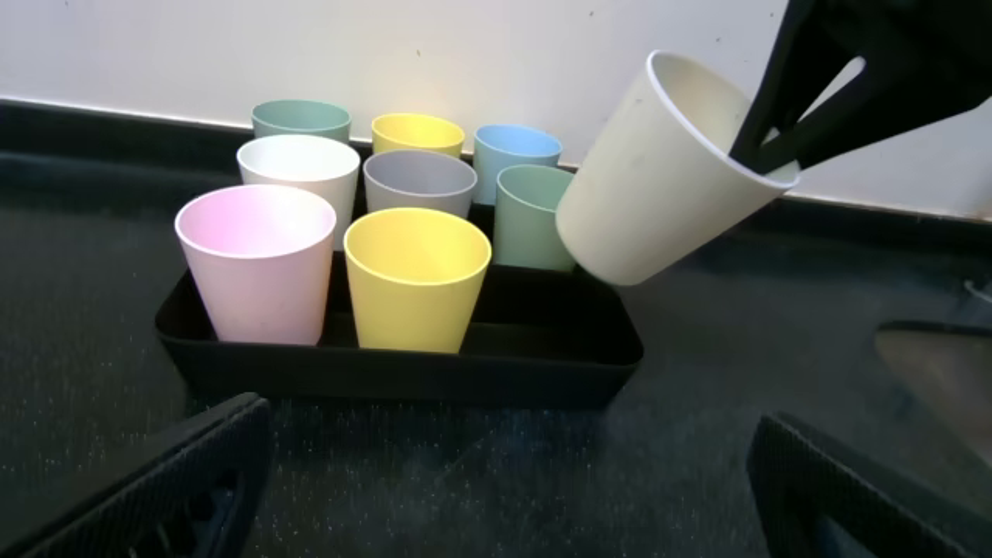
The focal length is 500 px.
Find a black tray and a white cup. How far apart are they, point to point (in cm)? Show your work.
Black tray: at (464, 372), depth ~ 27.0 cm
White cup: at (667, 185), depth ~ 19.1 cm
Offset in the image plane ~ 11.8 cm
Depth offset = 27.0 - 19.1 = 7.9 cm
Total distance = sqrt(offset in the image plane**2 + depth offset**2) = sqrt(11.8**2 + 7.9**2) = 14.2 cm
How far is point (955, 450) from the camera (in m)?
0.320
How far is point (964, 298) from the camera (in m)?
0.509
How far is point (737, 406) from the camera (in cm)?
32.2
